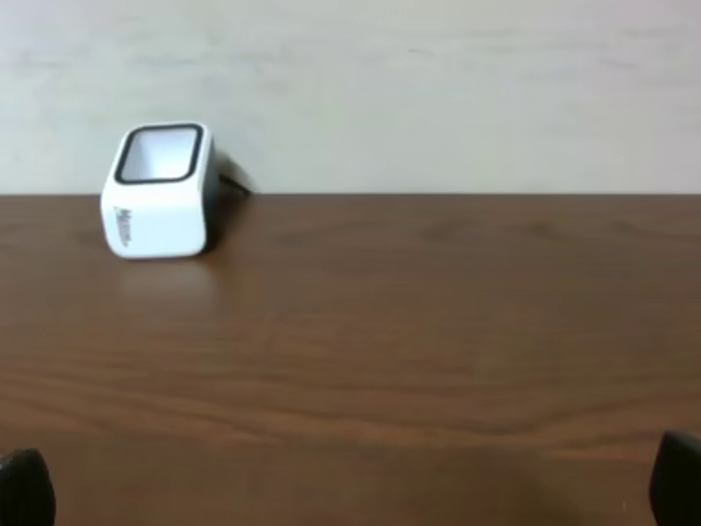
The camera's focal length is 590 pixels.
The estimated depth of the scanner near [158, 189] from the camera is 49.2 centimeters.
The point at [73, 253] is at a depth of 53.4 centimeters.
Looking through the camera, the point at [223, 374] is about 37.6 centimeters away.
A straight line from the scanner near [158, 189] to the point at [256, 196] would be 14.9 centimeters long.
Relative to the camera, the point at [174, 249] is deeper than the point at [678, 341] by 12.8 centimeters.
